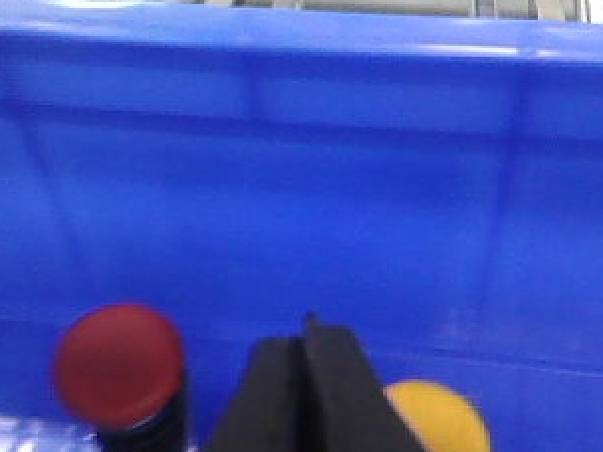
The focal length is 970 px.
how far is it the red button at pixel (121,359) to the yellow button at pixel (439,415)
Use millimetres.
90
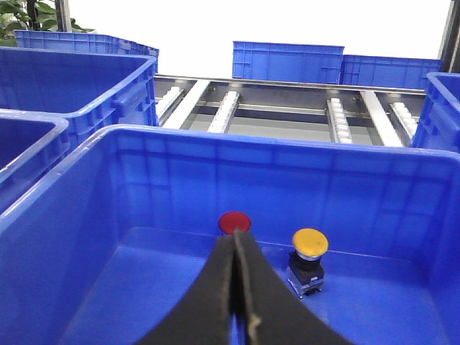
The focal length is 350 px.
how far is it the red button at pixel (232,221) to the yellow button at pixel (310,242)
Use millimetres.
91
